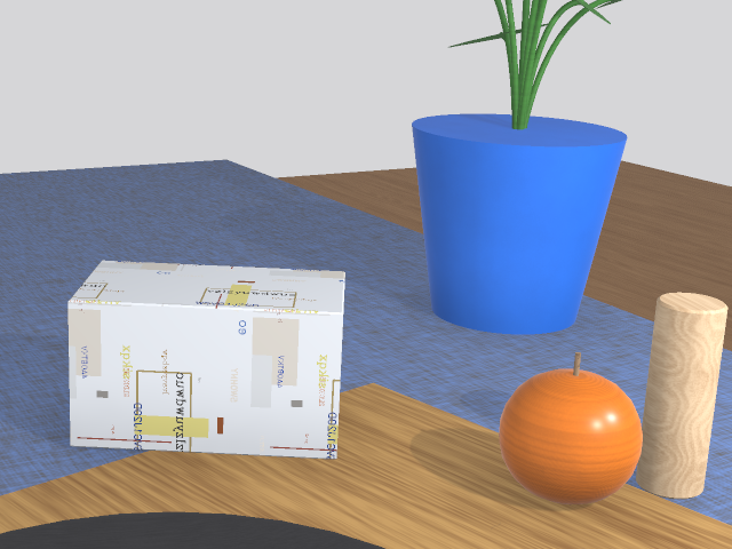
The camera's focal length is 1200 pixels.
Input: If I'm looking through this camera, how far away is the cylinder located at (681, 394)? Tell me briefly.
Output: In camera coordinates, the cylinder located at (681, 394) has a depth of 21.0 in.
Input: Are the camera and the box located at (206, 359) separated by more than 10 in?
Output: yes
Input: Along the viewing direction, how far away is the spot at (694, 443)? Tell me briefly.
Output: Measured from the camera, the spot at (694, 443) is 21.2 in away.
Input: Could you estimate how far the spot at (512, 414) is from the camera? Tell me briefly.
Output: From where the picture was taken, the spot at (512, 414) is about 20.5 in away.
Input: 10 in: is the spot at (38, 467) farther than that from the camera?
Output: yes
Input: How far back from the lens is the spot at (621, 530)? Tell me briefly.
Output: The distance between the lens and the spot at (621, 530) is 20.2 in.
